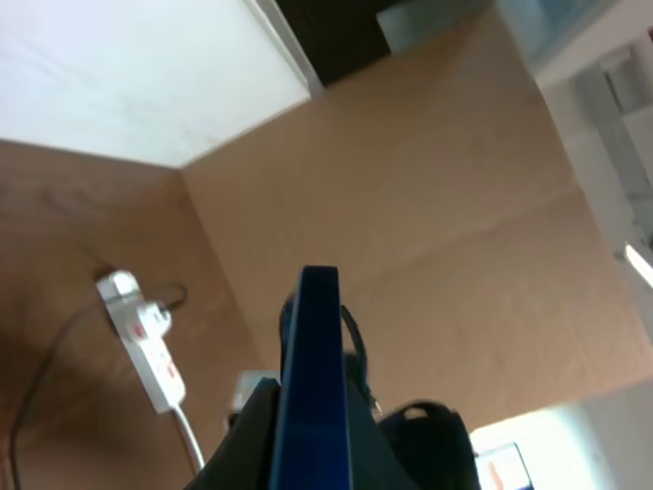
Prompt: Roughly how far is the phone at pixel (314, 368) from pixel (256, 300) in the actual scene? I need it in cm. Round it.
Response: 96 centimeters

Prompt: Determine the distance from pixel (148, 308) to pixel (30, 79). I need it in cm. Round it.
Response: 31 centimeters

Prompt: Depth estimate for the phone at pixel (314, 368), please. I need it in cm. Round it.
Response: 7 centimeters

